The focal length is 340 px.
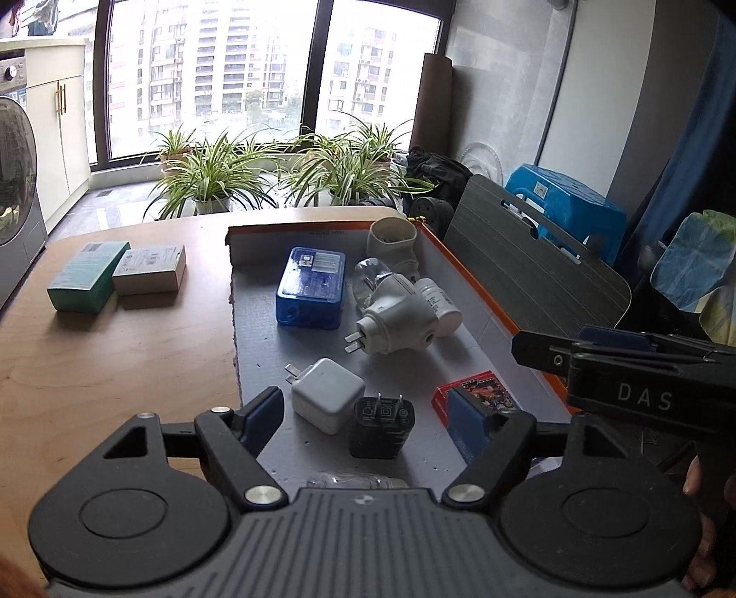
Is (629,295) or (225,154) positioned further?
(225,154)

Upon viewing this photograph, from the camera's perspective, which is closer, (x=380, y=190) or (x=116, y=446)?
(x=116, y=446)

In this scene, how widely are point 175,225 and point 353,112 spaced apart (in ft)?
5.348

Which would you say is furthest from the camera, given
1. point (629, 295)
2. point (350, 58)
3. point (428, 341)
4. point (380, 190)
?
point (350, 58)

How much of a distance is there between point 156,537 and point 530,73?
1.598 metres

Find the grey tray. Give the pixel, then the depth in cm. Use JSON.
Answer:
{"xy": [257, 331], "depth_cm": 28.9}

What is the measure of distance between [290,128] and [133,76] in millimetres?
970

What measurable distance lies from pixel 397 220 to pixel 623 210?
0.837m

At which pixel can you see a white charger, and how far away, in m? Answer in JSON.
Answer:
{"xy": [326, 396], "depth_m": 0.217}

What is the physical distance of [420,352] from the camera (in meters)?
0.302

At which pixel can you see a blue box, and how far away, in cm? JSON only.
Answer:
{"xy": [310, 288], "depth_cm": 29.3}

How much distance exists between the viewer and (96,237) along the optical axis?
1.232ft

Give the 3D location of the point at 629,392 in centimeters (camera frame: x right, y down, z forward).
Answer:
(8.2, 2.4, 8.3)

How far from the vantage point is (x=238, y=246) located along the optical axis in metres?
0.344

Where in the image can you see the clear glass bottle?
(356, 481)

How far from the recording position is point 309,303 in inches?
11.17

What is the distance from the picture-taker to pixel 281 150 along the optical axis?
1622 mm

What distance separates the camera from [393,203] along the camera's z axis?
1.166 m

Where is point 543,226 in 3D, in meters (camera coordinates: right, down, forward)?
(0.406, -0.208, 0.699)

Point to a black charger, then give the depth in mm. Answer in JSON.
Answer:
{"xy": [382, 428], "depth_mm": 189}

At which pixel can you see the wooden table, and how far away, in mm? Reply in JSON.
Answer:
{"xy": [115, 368], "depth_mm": 230}

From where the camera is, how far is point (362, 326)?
10.48 inches

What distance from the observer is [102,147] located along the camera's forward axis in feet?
4.195
